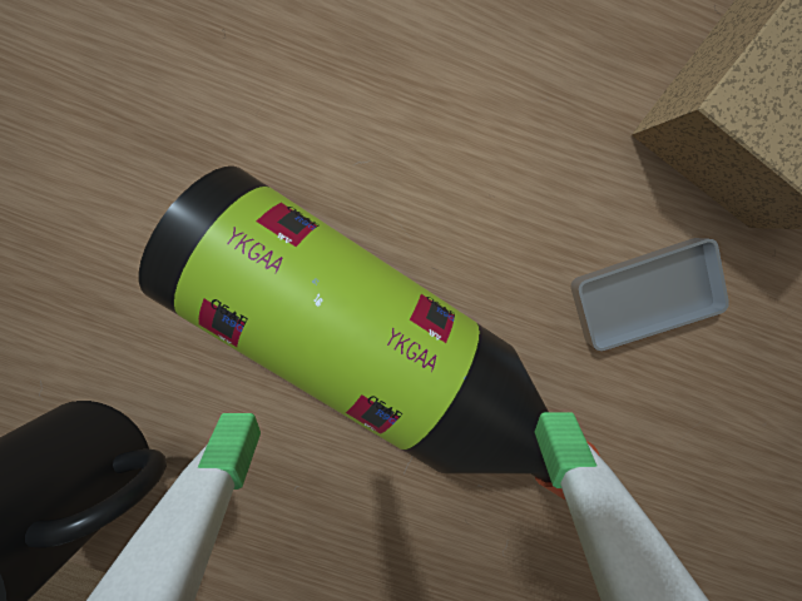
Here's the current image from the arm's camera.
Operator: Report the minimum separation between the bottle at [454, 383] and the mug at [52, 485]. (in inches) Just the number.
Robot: 3
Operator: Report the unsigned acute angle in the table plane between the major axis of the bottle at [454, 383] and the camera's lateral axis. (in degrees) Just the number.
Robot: 33
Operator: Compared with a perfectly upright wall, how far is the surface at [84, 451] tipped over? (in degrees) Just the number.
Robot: 0
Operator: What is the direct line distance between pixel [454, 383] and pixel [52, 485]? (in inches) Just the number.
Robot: 7
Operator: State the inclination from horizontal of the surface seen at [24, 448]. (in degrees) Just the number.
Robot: 90
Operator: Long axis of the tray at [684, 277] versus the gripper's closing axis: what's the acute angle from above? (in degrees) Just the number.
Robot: 20
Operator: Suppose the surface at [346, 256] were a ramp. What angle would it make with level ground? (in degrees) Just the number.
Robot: 63
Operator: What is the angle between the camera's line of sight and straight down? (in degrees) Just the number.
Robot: 12
